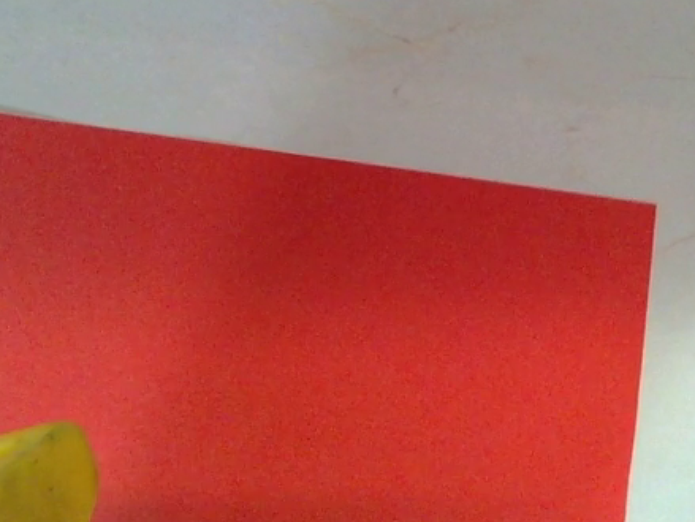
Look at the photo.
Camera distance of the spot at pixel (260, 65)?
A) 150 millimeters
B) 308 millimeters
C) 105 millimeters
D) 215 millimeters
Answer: A) 150 millimeters
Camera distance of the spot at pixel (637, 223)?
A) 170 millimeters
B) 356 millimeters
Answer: A) 170 millimeters
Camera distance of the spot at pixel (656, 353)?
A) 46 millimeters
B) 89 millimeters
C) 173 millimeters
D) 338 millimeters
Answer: C) 173 millimeters
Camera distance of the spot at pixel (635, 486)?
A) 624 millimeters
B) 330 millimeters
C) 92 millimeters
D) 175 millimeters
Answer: D) 175 millimeters
